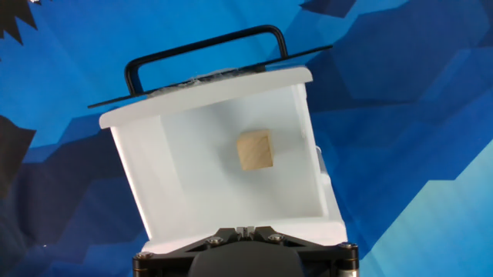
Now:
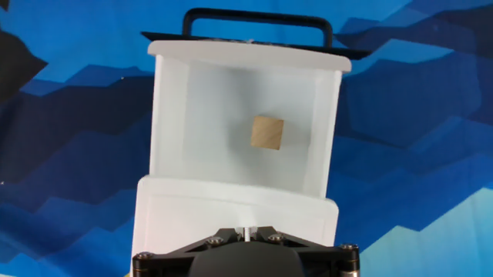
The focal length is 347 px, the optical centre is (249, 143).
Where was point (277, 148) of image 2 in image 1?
[270, 164]
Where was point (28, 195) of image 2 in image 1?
[69, 250]
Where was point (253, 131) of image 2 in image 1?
[240, 155]
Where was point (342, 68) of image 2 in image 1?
[303, 80]
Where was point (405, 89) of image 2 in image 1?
[398, 38]
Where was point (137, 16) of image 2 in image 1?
[97, 57]
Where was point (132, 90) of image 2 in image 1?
hidden
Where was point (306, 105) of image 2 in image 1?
[288, 107]
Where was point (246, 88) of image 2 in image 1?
[220, 109]
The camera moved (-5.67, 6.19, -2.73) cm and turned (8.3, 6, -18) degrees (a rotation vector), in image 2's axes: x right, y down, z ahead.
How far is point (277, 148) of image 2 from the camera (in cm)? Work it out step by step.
Same point in image 1: (270, 164)
Lens distortion: small
Without the rotation = (270, 164) rotated by (-8.3, -6, 18) degrees = (219, 214)
Parallax in y = 214 - 148 = 66 px
Pixels from centre = 214 - 143 = 71 px
Depth = (focal length × move down - pixels from centre × move ahead) / parallax = (347 × 6.19 - 71 × (-2.73)) / 66 = (2147.93 - (-193.83)) / 66 = 2341.76 / 66 = 35.5 cm
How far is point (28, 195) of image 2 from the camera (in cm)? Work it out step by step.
Same point in image 1: (69, 250)
Lens distortion: small
Without the rotation = (69, 250) rotated by (-8.3, -6, 18) degrees = (-26, 241)
Parallax in x = -26 - 28 = -54 px
Pixels from centre = -26 - 249 = -275 px
Depth = (focal length × move right - pixels from centre × move ahead) / parallax = (347 × (-5.67) - (-275) × (-2.73)) / (-54) = (-1967.49 - 750.75) / (-54) = -2718.24 / (-54) = 50.3 cm
